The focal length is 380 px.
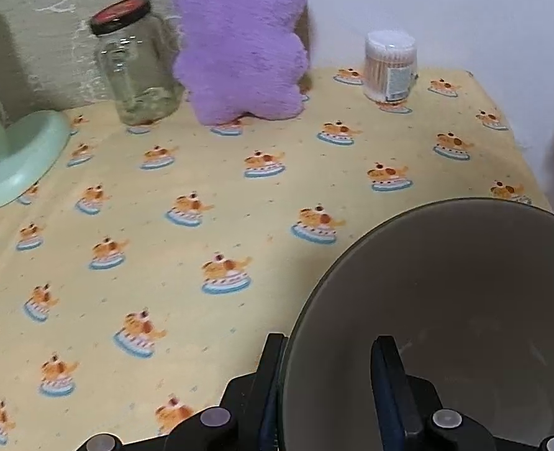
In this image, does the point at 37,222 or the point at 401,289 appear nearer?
the point at 401,289

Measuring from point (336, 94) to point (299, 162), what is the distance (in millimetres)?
122

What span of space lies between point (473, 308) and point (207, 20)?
1.107ft

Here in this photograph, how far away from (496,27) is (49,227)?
0.586 m

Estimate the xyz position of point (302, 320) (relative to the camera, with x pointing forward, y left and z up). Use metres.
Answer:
(0.098, -0.006, -0.025)

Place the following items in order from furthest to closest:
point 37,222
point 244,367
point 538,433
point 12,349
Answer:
point 37,222
point 12,349
point 244,367
point 538,433

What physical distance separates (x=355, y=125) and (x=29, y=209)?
0.373 m

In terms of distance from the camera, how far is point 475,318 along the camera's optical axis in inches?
4.97

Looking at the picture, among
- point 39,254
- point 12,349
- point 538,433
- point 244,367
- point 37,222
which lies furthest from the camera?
point 37,222

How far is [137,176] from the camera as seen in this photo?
1.224ft

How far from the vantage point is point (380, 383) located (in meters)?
0.090

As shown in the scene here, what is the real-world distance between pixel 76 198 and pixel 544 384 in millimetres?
419

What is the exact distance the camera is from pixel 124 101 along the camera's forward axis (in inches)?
15.59

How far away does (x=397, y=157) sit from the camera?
34.6 cm

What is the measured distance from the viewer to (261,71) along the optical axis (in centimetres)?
34.6

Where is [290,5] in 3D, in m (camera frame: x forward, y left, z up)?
(0.325, -0.007, 0.211)

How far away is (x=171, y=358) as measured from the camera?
0.254m

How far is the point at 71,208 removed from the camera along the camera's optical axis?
14.19 inches

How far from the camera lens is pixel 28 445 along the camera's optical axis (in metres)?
0.217

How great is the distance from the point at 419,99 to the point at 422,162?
110mm

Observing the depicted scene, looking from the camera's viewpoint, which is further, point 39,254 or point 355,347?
point 39,254

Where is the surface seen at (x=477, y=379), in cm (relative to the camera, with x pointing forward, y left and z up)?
(12.6, -7.7, -6.0)

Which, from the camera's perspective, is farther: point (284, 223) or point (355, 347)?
point (284, 223)
